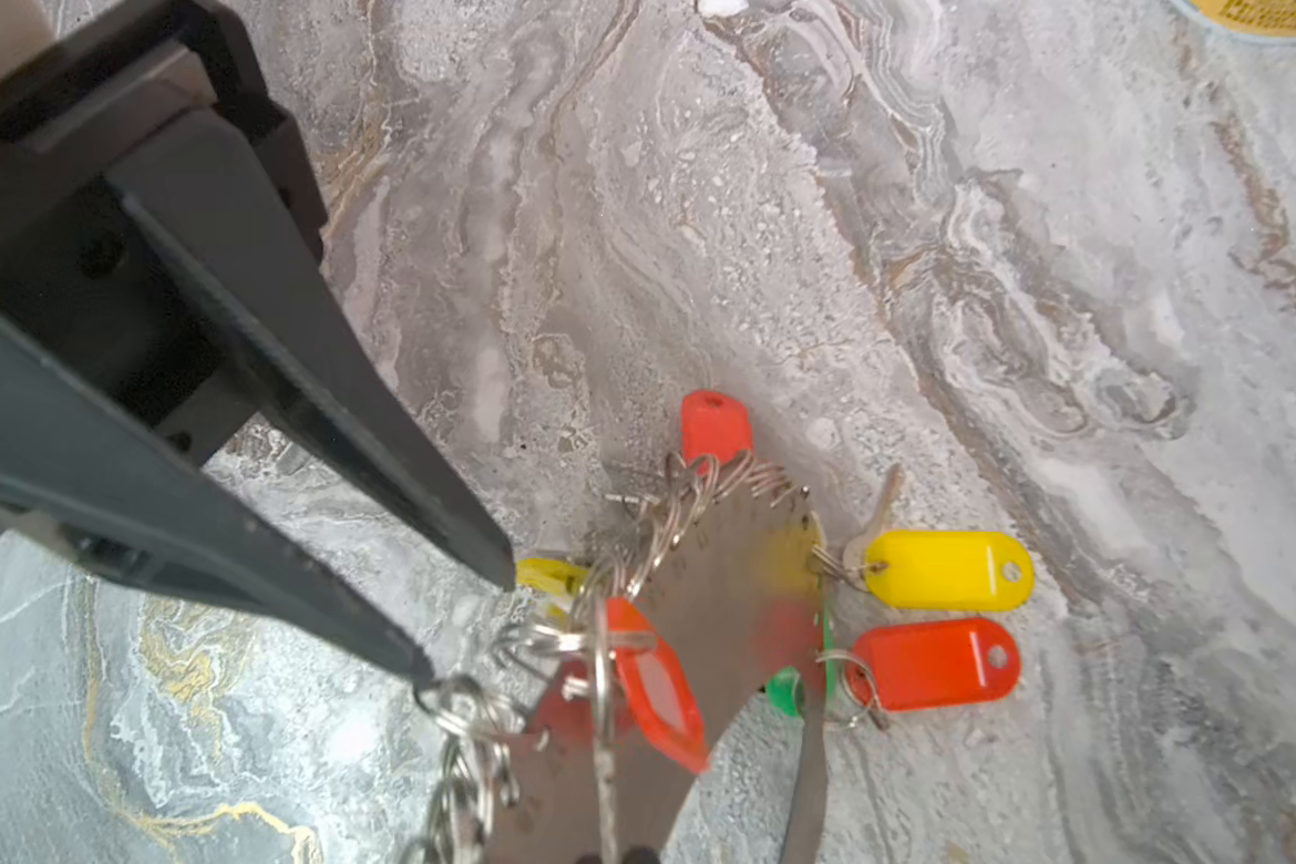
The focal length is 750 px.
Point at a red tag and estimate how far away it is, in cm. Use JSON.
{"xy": [943, 662], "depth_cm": 20.8}
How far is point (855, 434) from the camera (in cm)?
24.3
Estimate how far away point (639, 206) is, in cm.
27.7
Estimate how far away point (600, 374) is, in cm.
25.9
